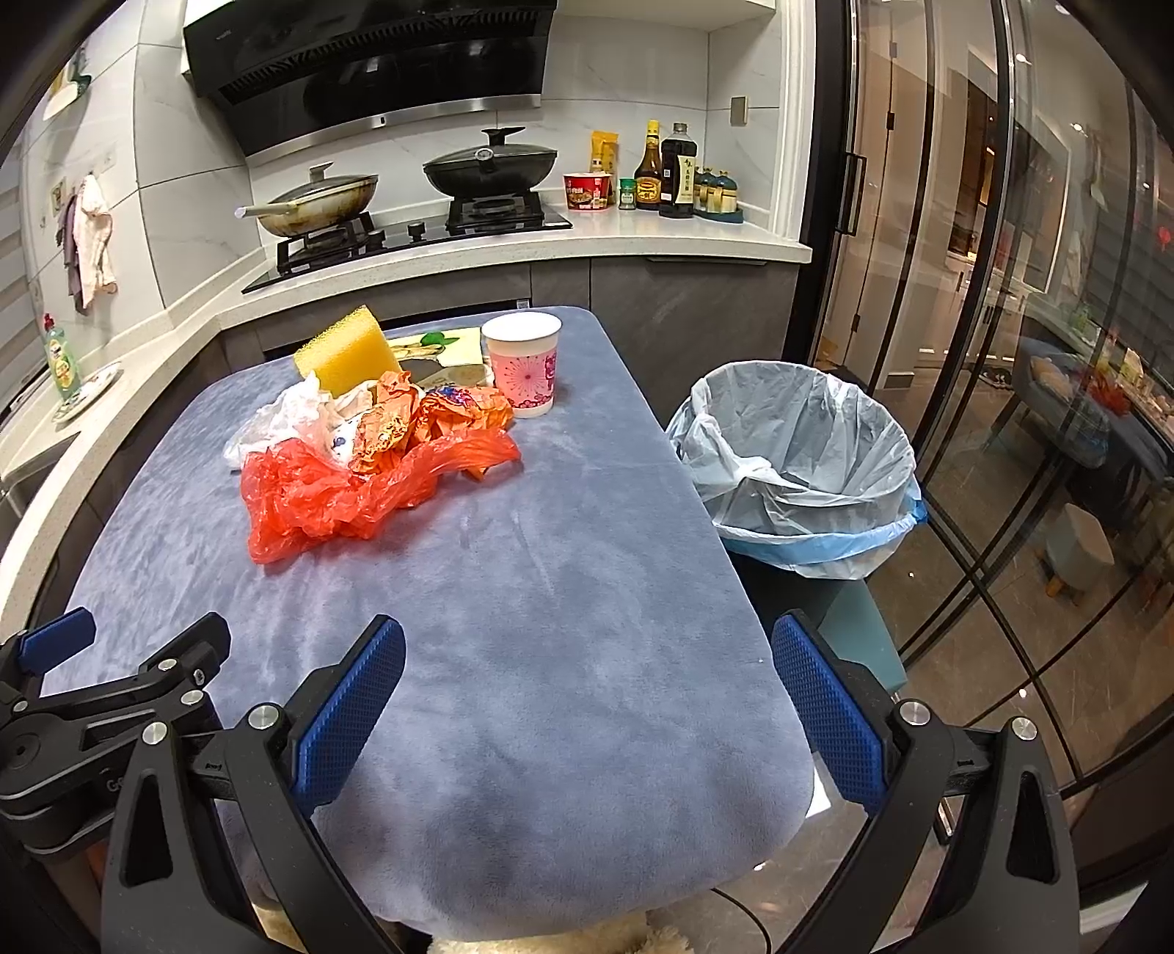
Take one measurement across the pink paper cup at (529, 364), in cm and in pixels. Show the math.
True size ≈ 6.1 cm
Edges: (487, 360), (555, 368)
Size in the image = √((555 - 487)² + (368 - 360)²) = 68 px
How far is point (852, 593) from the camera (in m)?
0.558
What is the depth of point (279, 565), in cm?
28.8
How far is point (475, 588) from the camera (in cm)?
27.9
